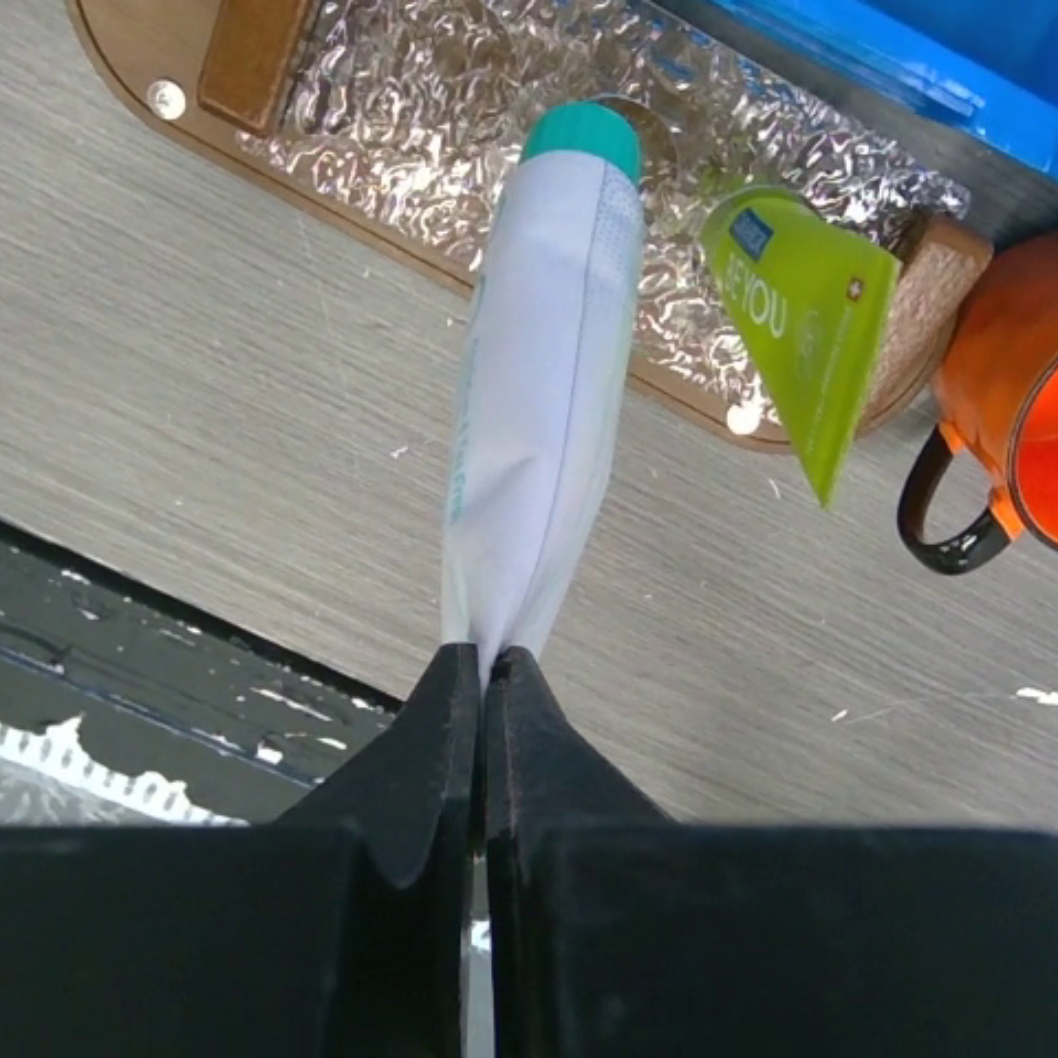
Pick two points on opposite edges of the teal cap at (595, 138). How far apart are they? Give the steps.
Actual size ≈ 2.2 cm
Edge pixels: (536, 125), (639, 149)
Size in pixels = sqrt((639 - 536)^2 + (149 - 125)^2) = 106 px
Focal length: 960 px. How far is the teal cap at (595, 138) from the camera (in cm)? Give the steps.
Distance = focal length * actual size / size in pixels = 960 * 2.2 / 106 = 19.9 cm
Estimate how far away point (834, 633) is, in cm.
41.7
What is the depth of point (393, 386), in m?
0.371
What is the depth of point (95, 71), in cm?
32.0
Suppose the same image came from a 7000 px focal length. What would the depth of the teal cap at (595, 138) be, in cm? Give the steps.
Distance = focal length * actual size / size in pixels = 7000 * 2.2 / 106 = 145.3 cm
